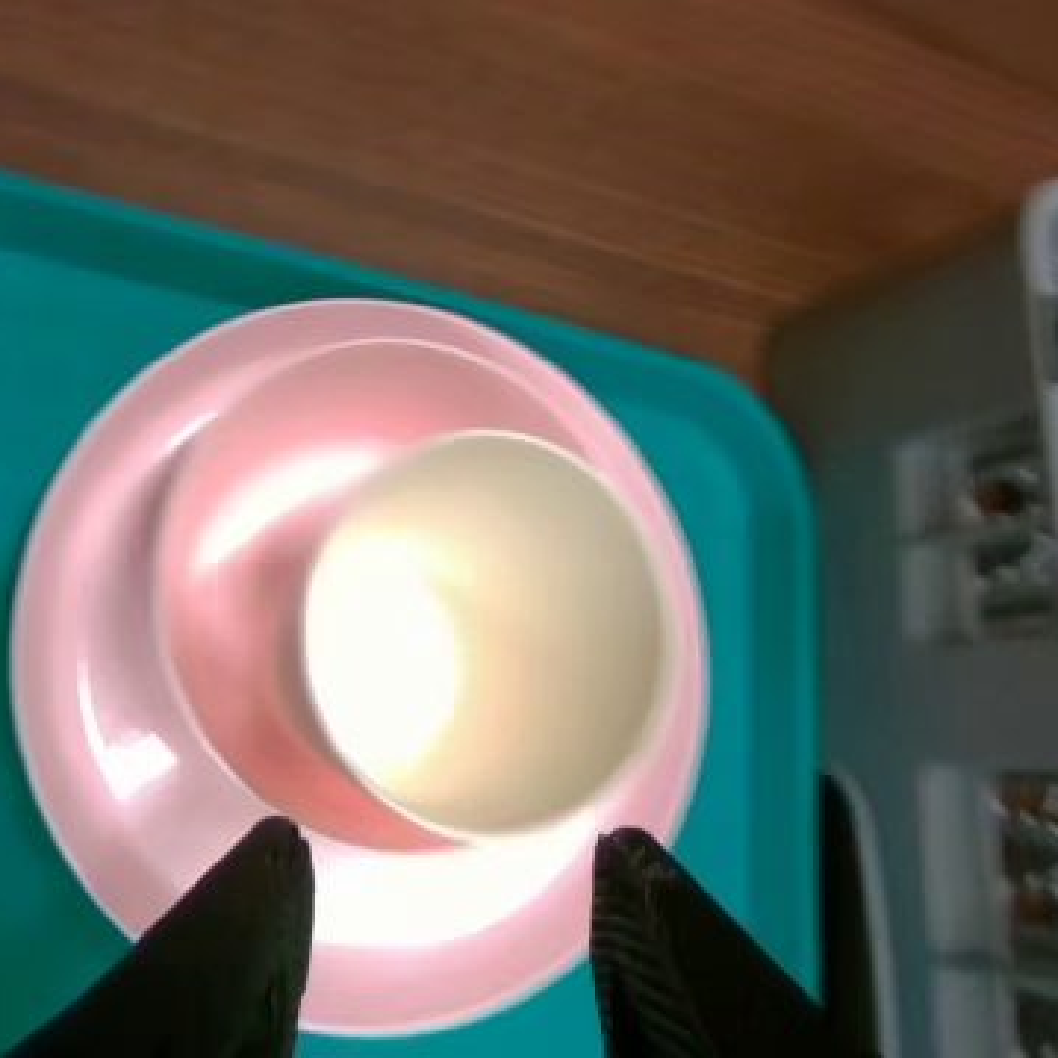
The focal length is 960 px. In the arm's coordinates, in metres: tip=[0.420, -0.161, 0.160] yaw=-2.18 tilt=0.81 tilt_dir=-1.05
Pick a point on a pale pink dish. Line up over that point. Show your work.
Pale pink dish: pixel (449, 926)
Going straight down, the gripper lands at: (192, 817)
Offset right in the picture ~ 0.068 m
Offset up in the picture ~ -0.028 m
Picture right, in the arm's axes = (cos(yaw), sin(yaw)) = (cos(-2.18), sin(-2.18)) = (-0.572, -0.820)
Picture up, in the arm's axes = (-sin(yaw), cos(yaw)) = (0.820, -0.572)
Move = offset right * picture right + offset up * picture up = 0.068 * (-0.572, -0.820) + (-0.028) * (0.820, -0.572) = (-0.062, -0.040) m
Goal = tip + move = (0.420, -0.161) + (-0.062, -0.040) = (0.358, -0.201) m
Length of the move = sqrt((-0.062)**2 + (-0.040)**2) = 0.074 m
Lined up already (within 0.02 m)? 0.074 >= 0.02, so no
